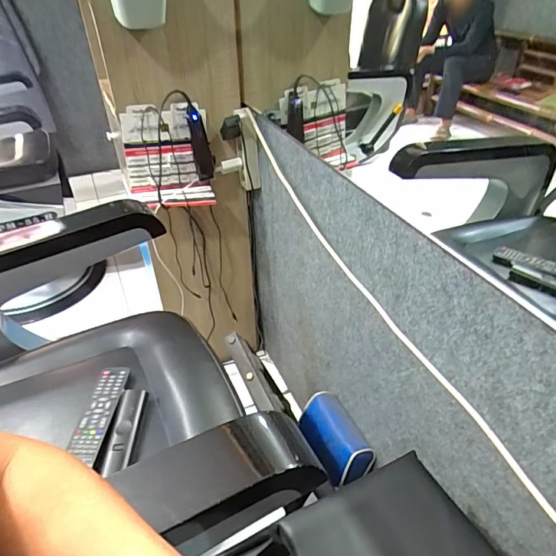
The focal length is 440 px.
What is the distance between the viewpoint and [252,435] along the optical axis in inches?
17.17

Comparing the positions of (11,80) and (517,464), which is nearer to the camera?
(517,464)

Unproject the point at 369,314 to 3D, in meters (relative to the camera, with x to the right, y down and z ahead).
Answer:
(0.168, 0.067, 0.806)

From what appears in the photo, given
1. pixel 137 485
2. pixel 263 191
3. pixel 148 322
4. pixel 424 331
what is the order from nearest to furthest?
pixel 137 485 → pixel 424 331 → pixel 148 322 → pixel 263 191

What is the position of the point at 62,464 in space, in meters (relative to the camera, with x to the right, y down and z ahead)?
(-0.169, 0.146, 0.344)

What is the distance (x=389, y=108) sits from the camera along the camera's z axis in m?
1.81

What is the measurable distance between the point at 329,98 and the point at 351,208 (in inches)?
20.00

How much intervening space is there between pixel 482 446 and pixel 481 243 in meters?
0.62

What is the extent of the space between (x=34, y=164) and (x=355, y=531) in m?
1.52

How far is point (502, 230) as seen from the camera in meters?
1.13

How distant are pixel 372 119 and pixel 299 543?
170.3cm

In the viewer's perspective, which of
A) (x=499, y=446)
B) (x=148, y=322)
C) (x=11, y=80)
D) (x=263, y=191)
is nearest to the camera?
(x=499, y=446)

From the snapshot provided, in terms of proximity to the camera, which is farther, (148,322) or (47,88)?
(47,88)

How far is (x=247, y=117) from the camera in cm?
103.2

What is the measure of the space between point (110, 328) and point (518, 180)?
3.489 ft

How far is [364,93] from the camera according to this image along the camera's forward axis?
6.449ft

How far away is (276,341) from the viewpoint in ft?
4.67

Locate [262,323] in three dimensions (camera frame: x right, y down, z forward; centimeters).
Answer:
(-5.2, 15.2, 146.6)

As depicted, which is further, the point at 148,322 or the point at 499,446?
the point at 148,322

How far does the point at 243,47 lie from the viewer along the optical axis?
955mm

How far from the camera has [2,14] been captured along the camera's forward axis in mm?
2019

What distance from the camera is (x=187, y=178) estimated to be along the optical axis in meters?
1.09

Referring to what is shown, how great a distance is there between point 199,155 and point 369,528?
855 millimetres
